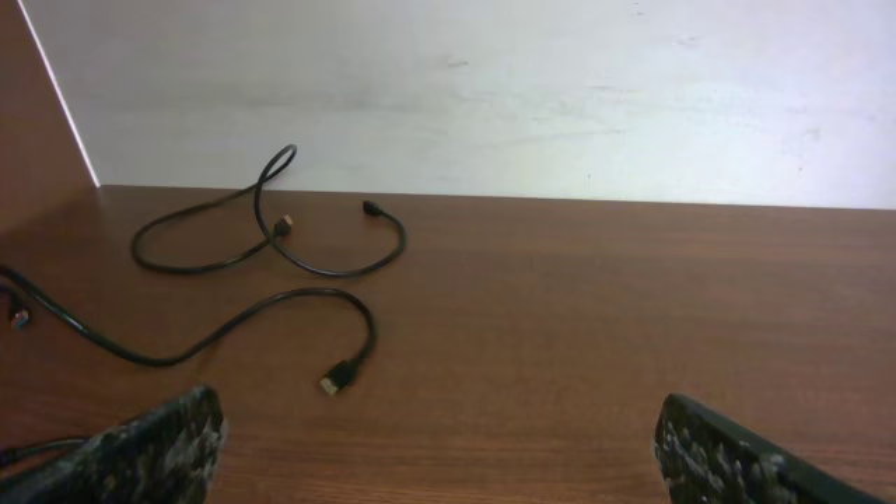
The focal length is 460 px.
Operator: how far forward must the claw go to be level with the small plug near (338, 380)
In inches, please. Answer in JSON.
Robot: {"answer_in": 7.2}
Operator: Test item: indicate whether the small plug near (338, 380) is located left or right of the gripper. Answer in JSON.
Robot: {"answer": "left"}
